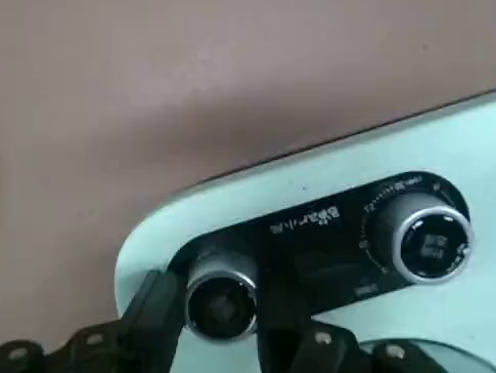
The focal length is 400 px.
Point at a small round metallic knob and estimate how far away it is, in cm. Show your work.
Pixel: (423, 236)
Edges: (396, 269), (449, 205)
Size in pixels = sqrt((449 - 396)^2 + (269 - 205)^2) = 83 px
True size: about 3.1 cm
Distance from the camera = focal length * true size / size in pixels = 400 * 3.1 / 83 = 14.9 cm
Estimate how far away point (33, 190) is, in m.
0.219
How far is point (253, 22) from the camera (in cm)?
20.8
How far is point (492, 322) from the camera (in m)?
0.179
